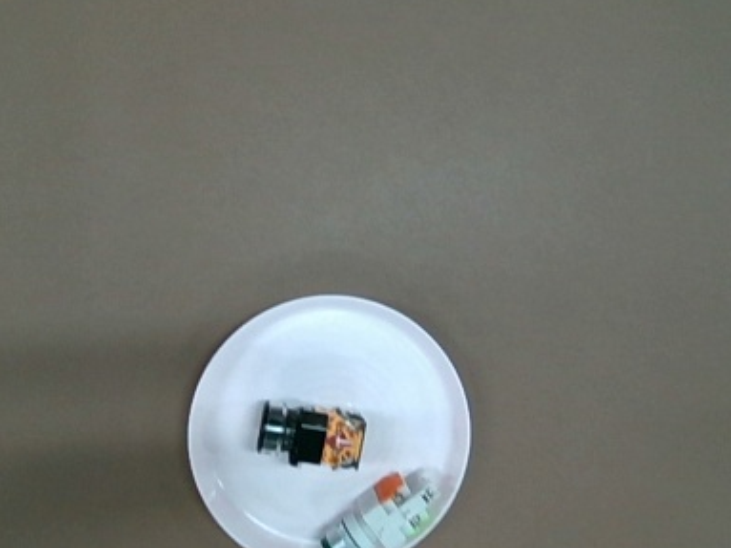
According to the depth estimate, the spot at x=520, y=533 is 509 millimetres from the camera.
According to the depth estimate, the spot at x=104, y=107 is 473 millimetres from the camera.
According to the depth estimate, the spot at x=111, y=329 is 476 millimetres from the camera.
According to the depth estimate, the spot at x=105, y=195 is 474 millimetres from the camera.
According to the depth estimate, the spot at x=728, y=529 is 525 millimetres from the camera.
